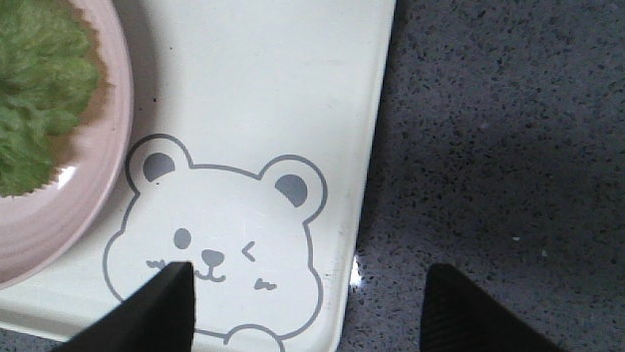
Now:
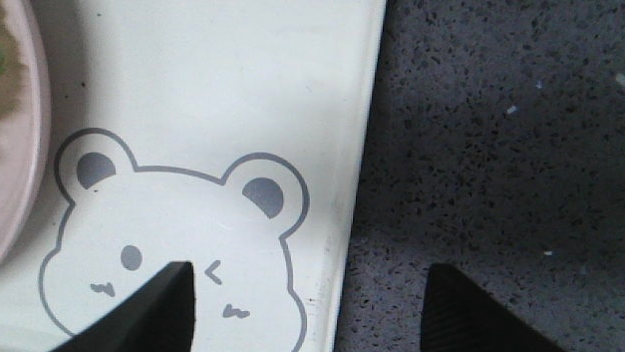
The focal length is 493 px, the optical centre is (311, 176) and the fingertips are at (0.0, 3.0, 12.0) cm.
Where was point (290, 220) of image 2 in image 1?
[312, 209]
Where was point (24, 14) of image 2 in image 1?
[116, 45]
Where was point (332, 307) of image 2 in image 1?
[344, 281]
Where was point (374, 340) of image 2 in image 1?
[377, 311]
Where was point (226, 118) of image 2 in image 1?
[264, 127]
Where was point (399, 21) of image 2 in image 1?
[398, 58]
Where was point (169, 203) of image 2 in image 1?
[216, 194]
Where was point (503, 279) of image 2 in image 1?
[481, 260]
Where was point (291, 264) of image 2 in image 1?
[311, 245]
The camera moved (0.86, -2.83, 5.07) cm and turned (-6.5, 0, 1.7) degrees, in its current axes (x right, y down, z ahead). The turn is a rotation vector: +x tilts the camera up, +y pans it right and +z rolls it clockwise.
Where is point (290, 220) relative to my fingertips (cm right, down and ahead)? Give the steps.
Match in image 1: (312, 209)
Lens distortion: small
With the camera's turn undone = (312, 209) rotated by (6.5, 0, -1.7) degrees = (312, 153)
Disparity in y = 153 - 220 = -67 px
Pixels from centre = 153 - 176 = -23 px
Depth = (focal length × move down - pixels from centre × move ahead) / disparity = (493 × (-2.83) - (-23) × 5.07) / (-67) = (-1395.19 - (-116.61)) / (-67) = -1278.58 / (-67) = 19.1 cm
Right of the camera = (x - centre x) × depth / focal length = (290 - 311) × 19.1 / 493 = -0.8 cm
Down from the camera = (y - centre y) × depth / focal length = (220 - 176) × 19.1 / 493 = 1.7 cm
From the fingertips = (right, down, depth) - fingertips = (-0.8, 1.7, 19.1) - (0.0, 3.0, 12.0) = (-0.8, -1.3, 7.1) cm
Between the fingers? no
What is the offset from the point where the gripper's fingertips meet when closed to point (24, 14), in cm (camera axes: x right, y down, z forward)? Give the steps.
Match in image 1: (116, 45)
Lens distortion: small
With the camera's turn undone = (116, 45) rotated by (6.5, 0, -1.7) degrees = (104, -11)
Disparity in x = 104 - 24 = 80 px
Pixels from centre = 104 - 311 = -207 px
Depth = (focal length × move right - pixels from centre × move ahead) / disparity = (493 × 0.86 - (-207) × 5.07) / 80 = (423.98 - (-1049.49)) / 80 = 1473.47 / 80 = 18.4 cm
Right of the camera = (x - centre x) × depth / focal length = (24 - 311) × 18.4 / 493 = -10.7 cm
Down from the camera = (y - centre y) × depth / focal length = (14 - 176) × 18.4 / 493 = -6.0 cm
From the fingertips = (right, down, depth) - fingertips = (-10.7, -6.0, 18.4) - (0.0, 3.0, 12.0) = (-10.7, -9.0, 6.4) cm
Between the fingers? no
